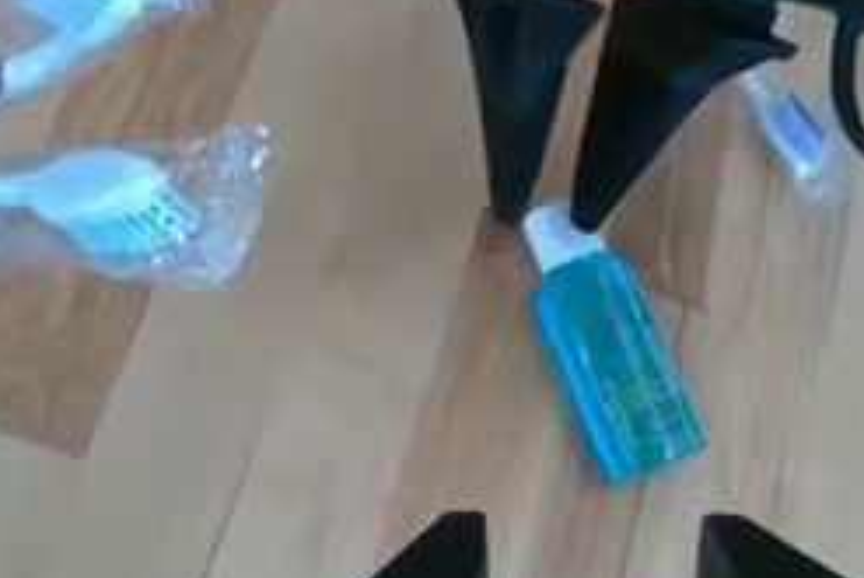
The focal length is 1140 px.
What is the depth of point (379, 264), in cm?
36.0
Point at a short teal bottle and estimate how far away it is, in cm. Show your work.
Pixel: (617, 380)
Edges: (546, 207), (659, 468)
Size in pixels = sqrt((659 - 546)^2 + (468 - 207)^2) = 284 px
Physical size: about 9.2 cm
Depth = focal length * physical size / size in pixels = 1140 * 9.2 / 284 = 36.9 cm
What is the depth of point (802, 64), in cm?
43.2
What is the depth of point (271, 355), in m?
0.341
